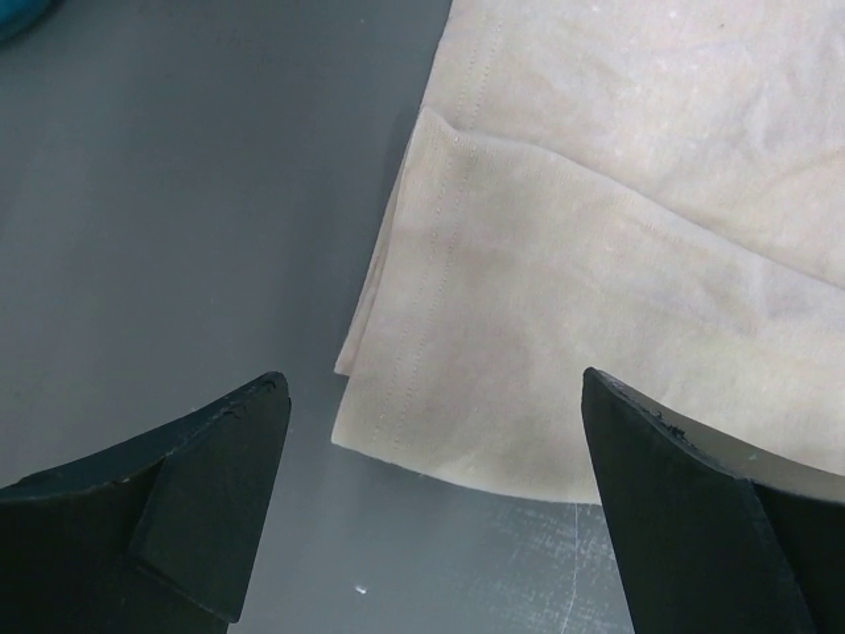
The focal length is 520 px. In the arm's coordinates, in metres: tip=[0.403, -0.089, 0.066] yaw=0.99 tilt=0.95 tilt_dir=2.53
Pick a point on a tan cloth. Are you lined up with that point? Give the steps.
Tan cloth: at (705, 106)
Where the gripper would land if lowered vertically: (430, 379)
Offset right in the image ~ 0.106 m
Offset up in the image ~ 0.103 m
Image right, in the arm's axes = (cos(yaw), sin(yaw)) = (cos(0.99), sin(0.99)) = (0.549, 0.836)
Image up, in the arm's axes = (-sin(yaw), cos(yaw)) = (-0.836, 0.549)
Move = offset right * image right + offset up * image up = 0.106 * (0.549, 0.836) + 0.103 * (-0.836, 0.549) = (-0.028, 0.145) m
Target = tip + move = (0.403, -0.089) + (-0.028, 0.145) = (0.375, 0.056) m
Distance to move = sqrt((-0.028)**2 + 0.145**2) = 0.148 m
Lined up (within 0.02 m)? 0.148 >= 0.02, so no
